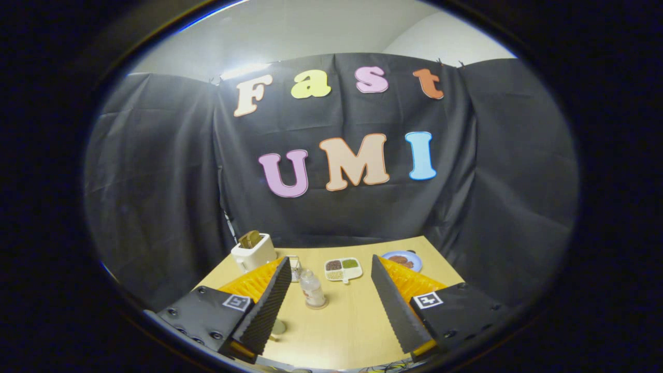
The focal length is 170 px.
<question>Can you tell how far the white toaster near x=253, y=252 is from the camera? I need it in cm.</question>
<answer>59.8cm</answer>
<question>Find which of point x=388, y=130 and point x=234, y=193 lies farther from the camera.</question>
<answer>point x=234, y=193</answer>
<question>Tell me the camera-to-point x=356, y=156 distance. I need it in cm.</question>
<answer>86.6cm</answer>
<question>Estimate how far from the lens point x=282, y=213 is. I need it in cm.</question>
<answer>101.1cm</answer>
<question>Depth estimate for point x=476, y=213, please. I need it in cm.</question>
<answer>75.1cm</answer>
